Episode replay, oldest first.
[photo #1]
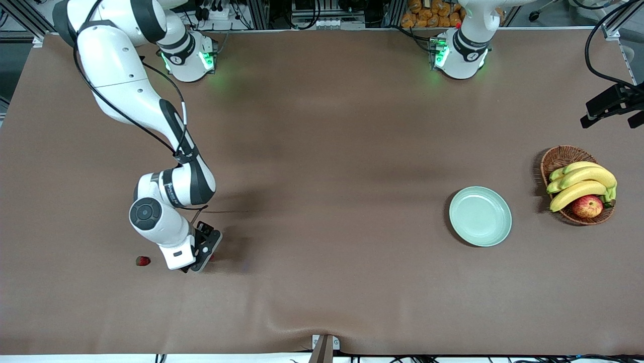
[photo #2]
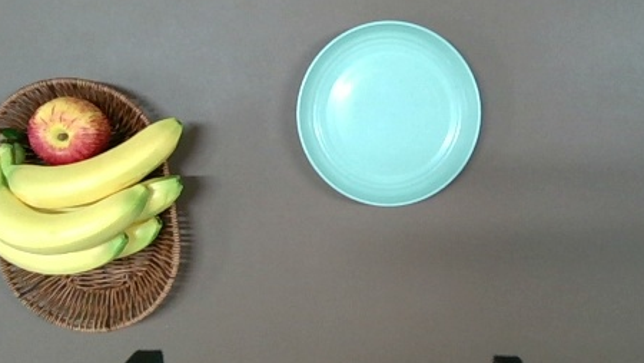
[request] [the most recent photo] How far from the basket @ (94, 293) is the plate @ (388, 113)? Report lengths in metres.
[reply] Best guess: 0.395 meters.
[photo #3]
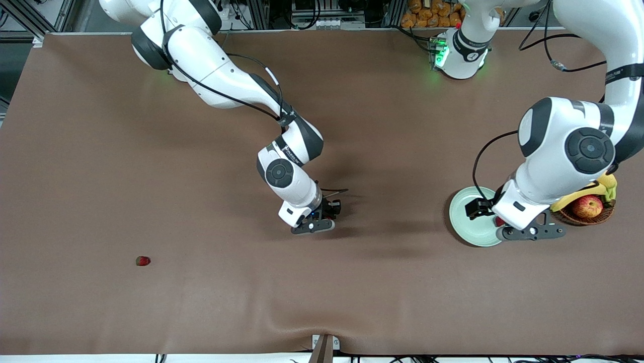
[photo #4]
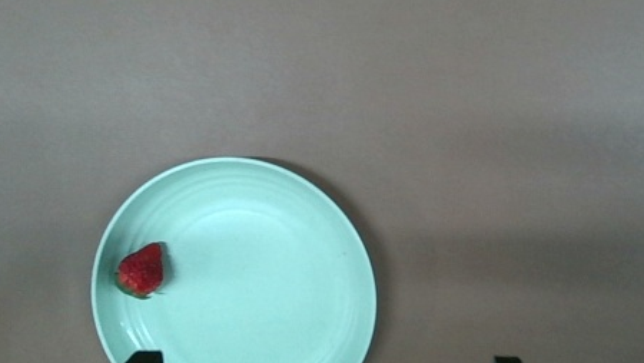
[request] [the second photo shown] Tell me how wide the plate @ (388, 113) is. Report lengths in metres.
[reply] Maybe 0.200 meters.
